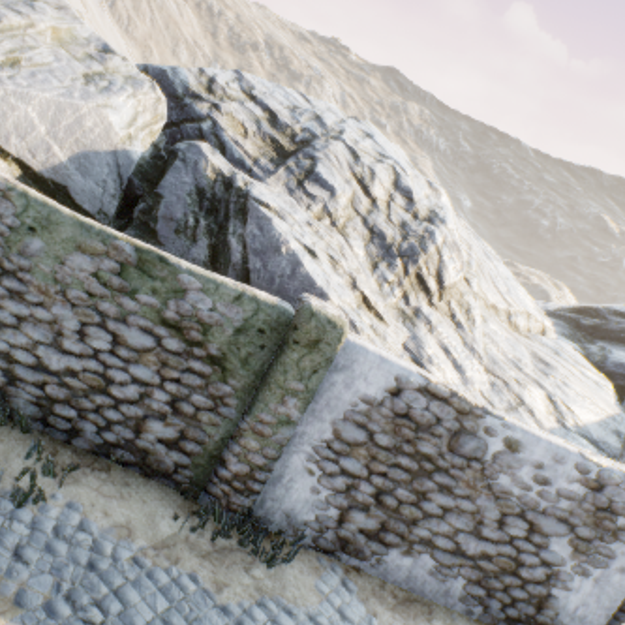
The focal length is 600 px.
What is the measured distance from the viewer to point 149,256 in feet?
24.7

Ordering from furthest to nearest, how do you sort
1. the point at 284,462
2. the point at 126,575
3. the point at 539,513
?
the point at 539,513 > the point at 284,462 > the point at 126,575

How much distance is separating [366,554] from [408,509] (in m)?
0.91

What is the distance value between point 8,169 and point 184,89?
693cm

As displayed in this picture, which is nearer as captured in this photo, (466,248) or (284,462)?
(284,462)

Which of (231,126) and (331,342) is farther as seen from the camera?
(231,126)

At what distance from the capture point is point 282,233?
1040 centimetres

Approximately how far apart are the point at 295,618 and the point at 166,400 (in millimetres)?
3044

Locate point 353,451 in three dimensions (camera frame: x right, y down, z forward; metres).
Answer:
(0.52, 1.85, 8.65)

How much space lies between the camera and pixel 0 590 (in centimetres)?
586

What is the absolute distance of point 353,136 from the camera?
19.8 metres

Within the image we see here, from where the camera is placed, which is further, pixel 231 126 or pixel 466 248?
pixel 466 248

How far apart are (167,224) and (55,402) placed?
355 centimetres

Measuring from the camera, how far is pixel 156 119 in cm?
1199

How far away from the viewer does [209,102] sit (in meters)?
14.9

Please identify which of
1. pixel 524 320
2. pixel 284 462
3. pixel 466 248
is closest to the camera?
pixel 284 462

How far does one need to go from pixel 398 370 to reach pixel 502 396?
20.9 ft

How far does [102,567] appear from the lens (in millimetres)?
6755

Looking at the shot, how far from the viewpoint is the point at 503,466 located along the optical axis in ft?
29.3

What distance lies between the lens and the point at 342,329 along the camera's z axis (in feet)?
26.0

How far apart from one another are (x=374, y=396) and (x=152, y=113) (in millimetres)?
7410

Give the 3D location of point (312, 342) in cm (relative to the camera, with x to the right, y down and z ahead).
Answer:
(-3, 34, 791)

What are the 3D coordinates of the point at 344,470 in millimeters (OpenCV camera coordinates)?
(391, 2118, 8722)
